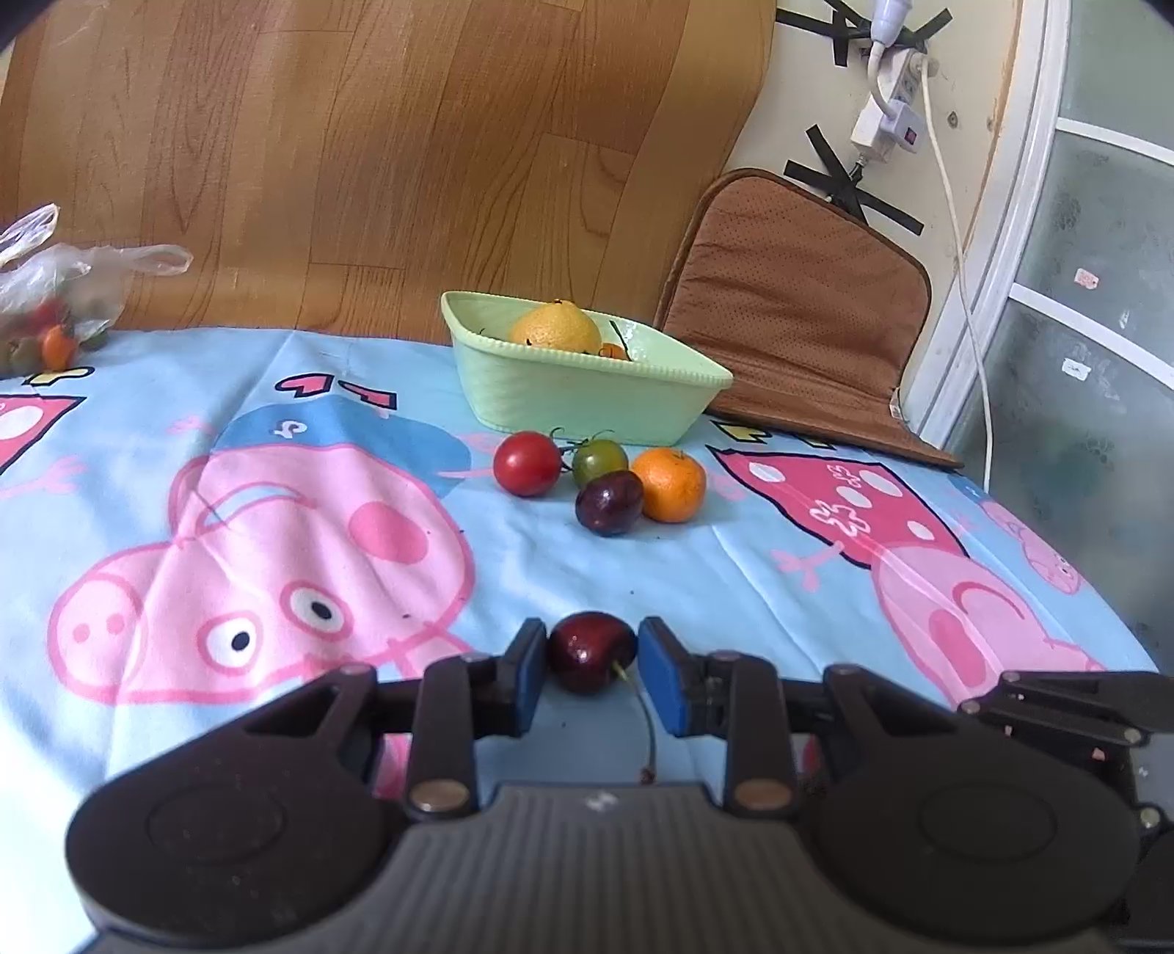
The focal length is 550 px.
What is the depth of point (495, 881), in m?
0.044
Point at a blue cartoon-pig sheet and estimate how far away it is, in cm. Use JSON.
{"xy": [230, 514], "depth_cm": 17.3}
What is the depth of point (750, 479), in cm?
32.8
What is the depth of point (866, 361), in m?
0.612
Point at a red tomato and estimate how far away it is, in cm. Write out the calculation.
Pixel: (527, 461)
Opposite edges: (493, 464), (561, 464)
Size in the image = 561 − 493 = 68 px
True size ≈ 3.0 cm
Depth = focal length × true size ÷ size in the image = 550 × 3.0 ÷ 68 = 24.3 cm
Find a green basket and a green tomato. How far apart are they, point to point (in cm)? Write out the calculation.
Green basket: pixel (646, 398), depth ≈ 30.2 cm
Green tomato: pixel (596, 459), depth ≈ 25.2 cm
Difference across the image ≈ 4.7 cm
Depth difference = 30.2 − 25.2 = 5.0 cm
Distance = √(difference across the image² + depth difference²) = √(4.7² + 5.0²) = 6.9 cm
